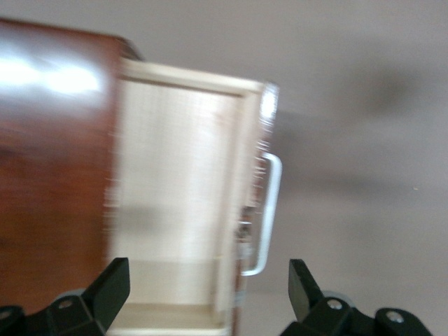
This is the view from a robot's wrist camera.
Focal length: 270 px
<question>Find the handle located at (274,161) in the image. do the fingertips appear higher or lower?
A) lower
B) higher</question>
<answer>A</answer>
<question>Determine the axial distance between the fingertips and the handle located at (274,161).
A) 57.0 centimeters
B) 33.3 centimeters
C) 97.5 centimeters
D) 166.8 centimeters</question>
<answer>B</answer>
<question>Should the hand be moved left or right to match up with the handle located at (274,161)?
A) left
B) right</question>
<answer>B</answer>
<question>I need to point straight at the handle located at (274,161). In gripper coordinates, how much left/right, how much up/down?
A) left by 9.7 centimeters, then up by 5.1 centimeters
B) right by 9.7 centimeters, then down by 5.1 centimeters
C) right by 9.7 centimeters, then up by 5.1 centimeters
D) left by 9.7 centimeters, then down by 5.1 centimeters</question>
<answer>C</answer>
